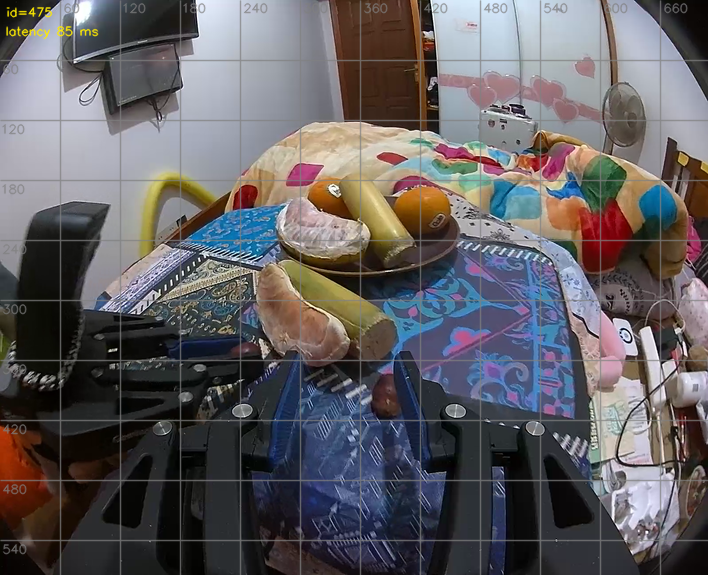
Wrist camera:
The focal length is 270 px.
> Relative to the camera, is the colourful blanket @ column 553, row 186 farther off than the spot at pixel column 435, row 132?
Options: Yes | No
No
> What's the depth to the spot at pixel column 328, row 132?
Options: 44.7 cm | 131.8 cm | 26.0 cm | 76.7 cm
76.7 cm
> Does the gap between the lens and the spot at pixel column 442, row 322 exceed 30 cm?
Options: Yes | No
No
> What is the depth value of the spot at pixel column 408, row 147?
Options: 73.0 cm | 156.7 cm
73.0 cm
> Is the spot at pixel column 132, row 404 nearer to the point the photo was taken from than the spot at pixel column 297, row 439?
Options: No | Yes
Yes
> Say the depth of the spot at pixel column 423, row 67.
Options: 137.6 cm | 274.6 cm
137.6 cm
